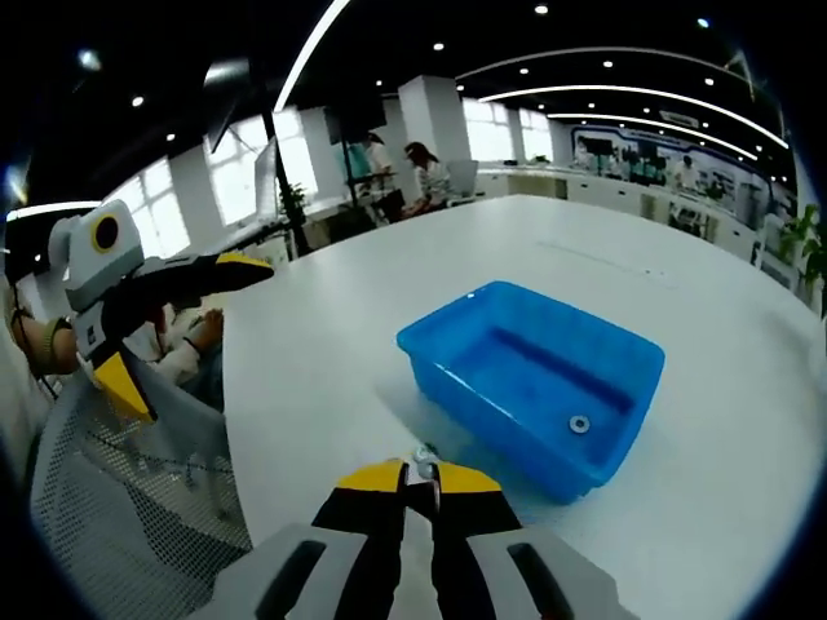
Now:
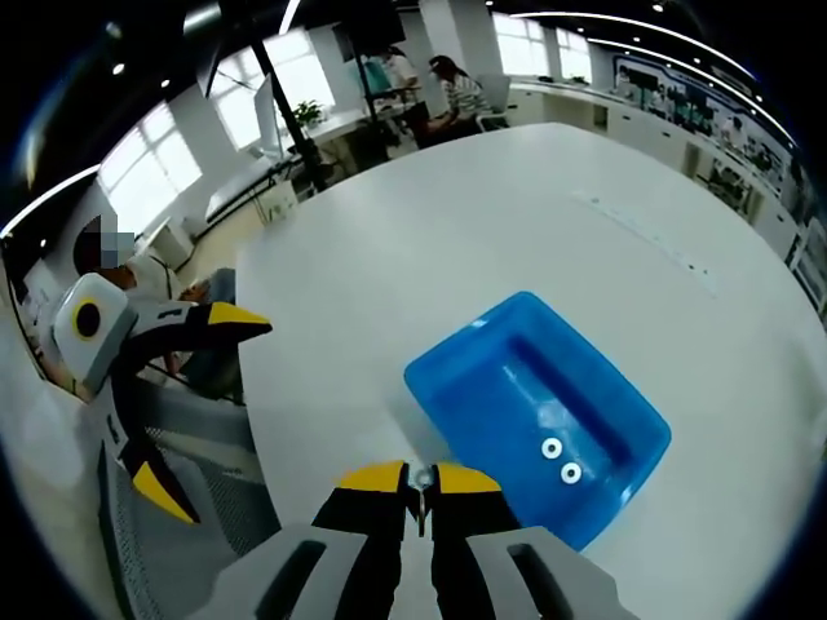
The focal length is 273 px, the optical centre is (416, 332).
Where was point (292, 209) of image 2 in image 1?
[283, 263]
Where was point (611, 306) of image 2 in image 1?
[579, 304]
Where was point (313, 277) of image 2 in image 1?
[303, 310]
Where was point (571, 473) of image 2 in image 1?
[579, 423]
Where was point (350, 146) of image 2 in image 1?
[330, 233]
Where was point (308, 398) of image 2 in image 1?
[293, 398]
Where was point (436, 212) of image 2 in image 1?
[415, 260]
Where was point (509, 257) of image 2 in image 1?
[482, 283]
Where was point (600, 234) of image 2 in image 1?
[561, 261]
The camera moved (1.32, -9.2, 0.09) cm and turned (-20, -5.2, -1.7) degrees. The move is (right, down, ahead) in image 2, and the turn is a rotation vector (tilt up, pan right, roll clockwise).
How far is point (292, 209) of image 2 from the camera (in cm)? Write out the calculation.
Match in image 1: (283, 263)
Lens distortion: too large to triangulate
Depth ≈ 49.1 cm
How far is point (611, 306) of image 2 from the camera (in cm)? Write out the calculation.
Match in image 1: (579, 304)
Lens distortion: too large to triangulate
Depth ≈ 23.7 cm
